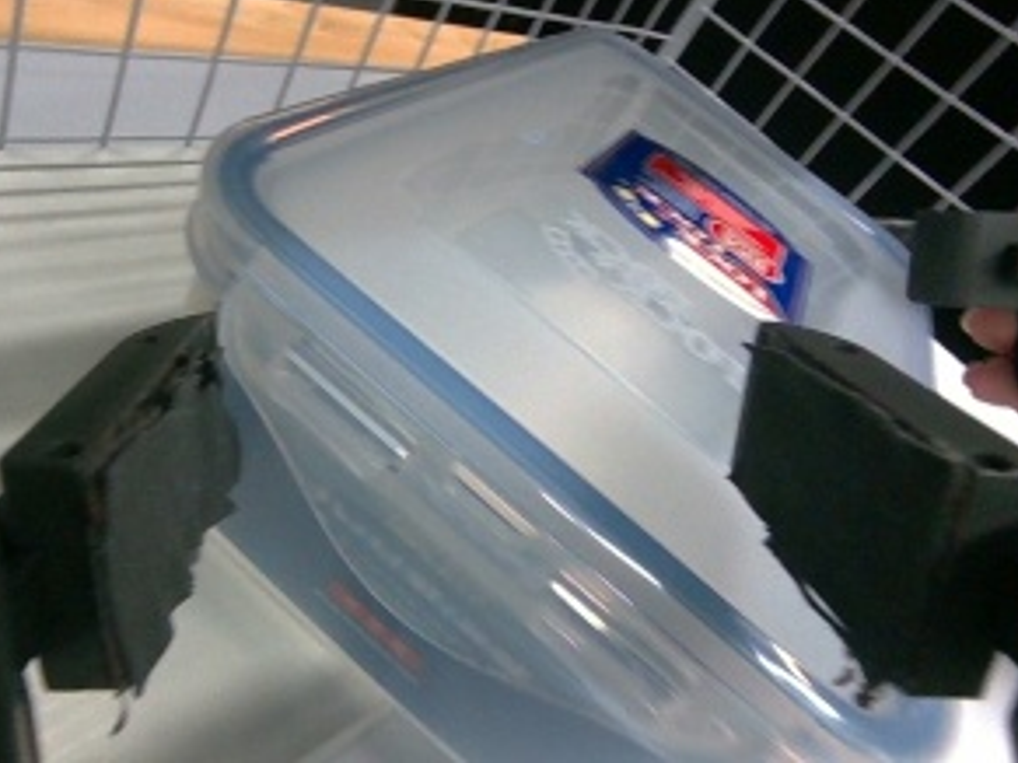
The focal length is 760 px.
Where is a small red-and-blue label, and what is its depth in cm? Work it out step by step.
Position in the image: (662, 194)
Opposite edges: (609, 152), (803, 302)
Size in the image = √((803 − 609)² + (302 − 152)²) = 245 px
Real size ≈ 5.2 cm
Depth = focal length × real size ÷ size in the image = 760 × 5.2 ÷ 245 = 16.1 cm
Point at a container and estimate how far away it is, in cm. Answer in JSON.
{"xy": [509, 236], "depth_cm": 12.8}
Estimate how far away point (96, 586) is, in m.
0.07
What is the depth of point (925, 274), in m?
0.20
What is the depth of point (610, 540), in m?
0.09
